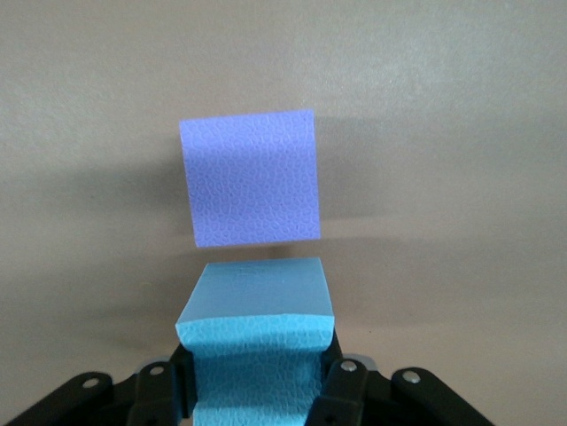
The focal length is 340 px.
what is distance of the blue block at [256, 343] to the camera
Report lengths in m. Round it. approx. 0.13 m
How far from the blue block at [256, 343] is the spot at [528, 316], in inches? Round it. approx. 8 in
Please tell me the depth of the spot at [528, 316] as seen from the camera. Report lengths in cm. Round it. approx. 23 cm
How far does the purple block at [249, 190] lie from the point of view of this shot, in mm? approx. 155 mm
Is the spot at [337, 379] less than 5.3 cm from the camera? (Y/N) N
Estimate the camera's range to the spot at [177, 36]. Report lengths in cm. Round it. approx. 19 cm
